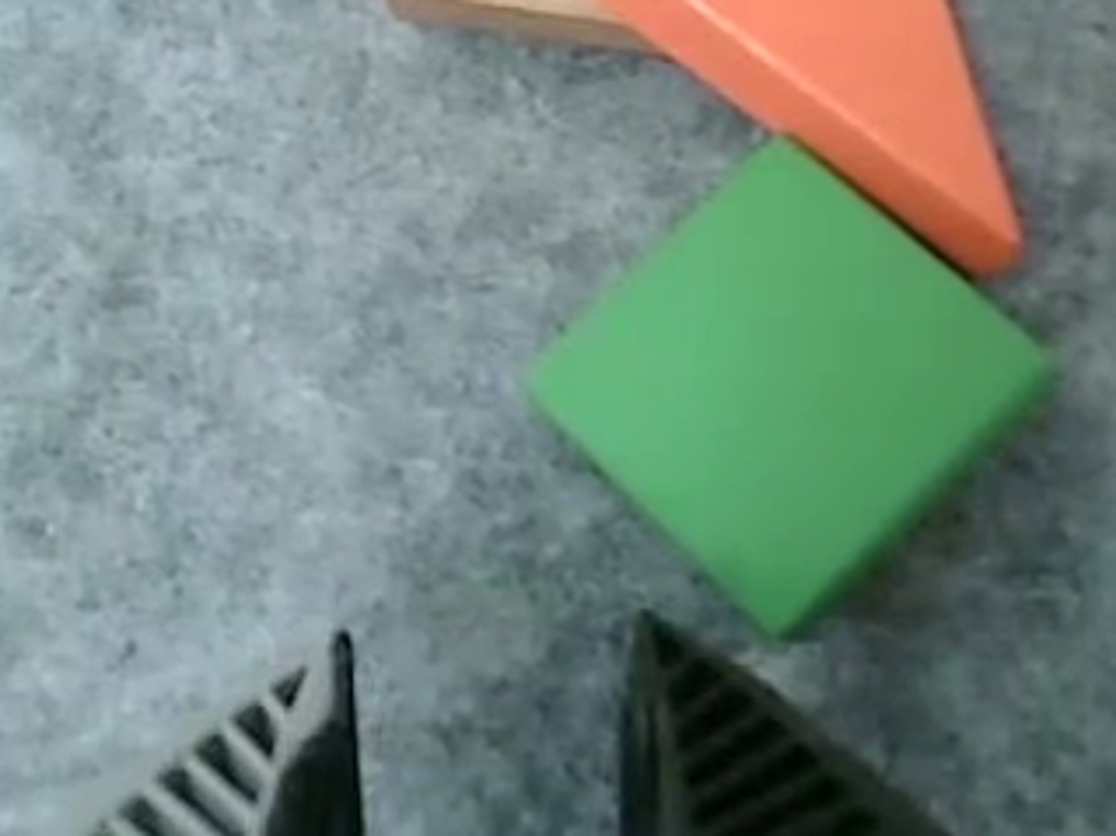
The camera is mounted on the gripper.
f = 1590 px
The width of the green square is 3.4 cm.
